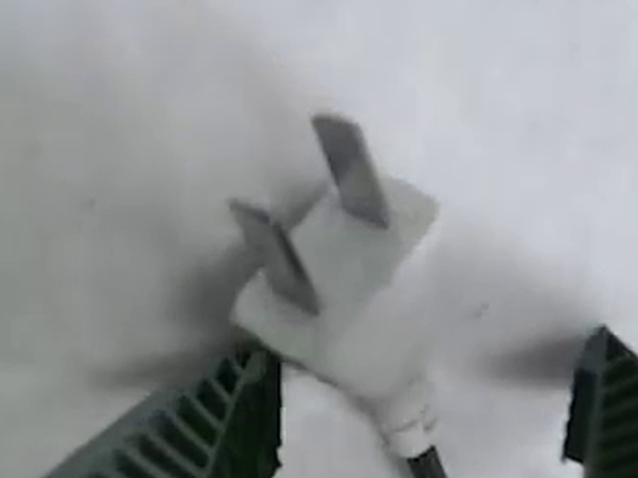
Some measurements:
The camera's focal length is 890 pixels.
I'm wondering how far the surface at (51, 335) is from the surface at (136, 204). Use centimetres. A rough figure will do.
Best guess: 2 centimetres.
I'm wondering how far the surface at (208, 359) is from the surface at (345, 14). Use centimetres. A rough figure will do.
Best guess: 5 centimetres.
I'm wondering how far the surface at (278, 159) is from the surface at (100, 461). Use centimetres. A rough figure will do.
Best guess: 4 centimetres.
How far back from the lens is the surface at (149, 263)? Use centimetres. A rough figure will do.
Roughly 10 centimetres.
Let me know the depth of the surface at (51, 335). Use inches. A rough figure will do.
I'd say 4 inches.
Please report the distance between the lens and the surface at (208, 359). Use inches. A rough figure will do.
It's about 4 inches away.
